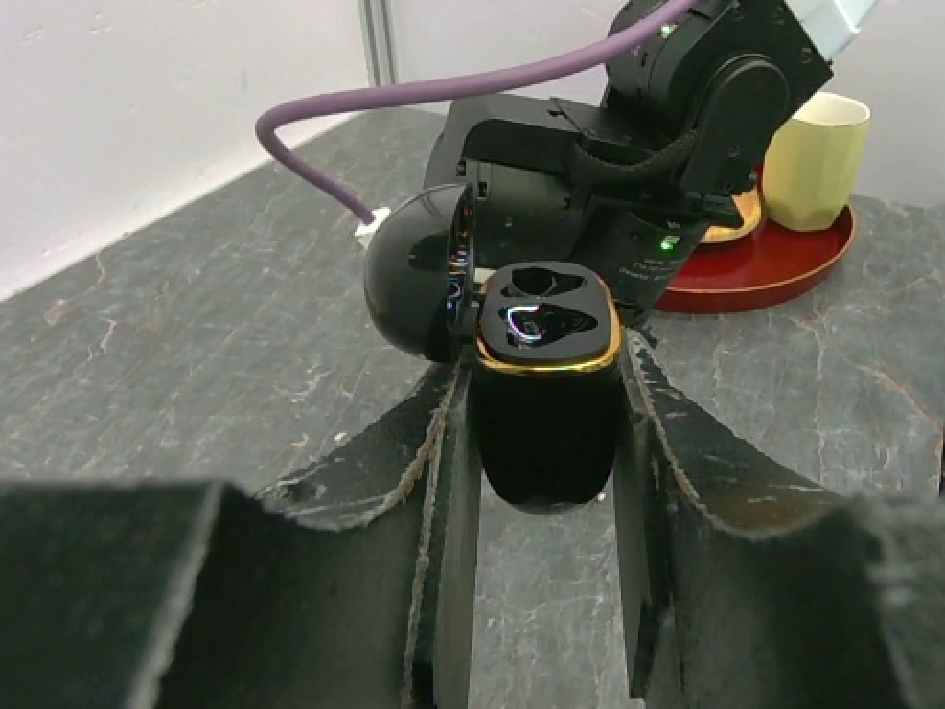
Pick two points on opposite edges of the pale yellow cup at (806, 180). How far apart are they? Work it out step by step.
Actual span ≈ 12.5 cm
Edges: (792, 228), (832, 94)
Span in the image = sqrt((832 - 792)^2 + (228 - 94)^2) = 140 px
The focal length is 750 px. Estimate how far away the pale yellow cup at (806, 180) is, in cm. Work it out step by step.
Depth = focal length * actual span / span in the image = 750 * 12.5 / 140 = 67.0 cm
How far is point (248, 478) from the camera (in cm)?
45.3
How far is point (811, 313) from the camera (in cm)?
59.5
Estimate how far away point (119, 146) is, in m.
0.71
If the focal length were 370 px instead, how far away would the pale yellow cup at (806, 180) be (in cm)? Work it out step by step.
Depth = focal length * actual span / span in the image = 370 * 12.5 / 140 = 33.0 cm
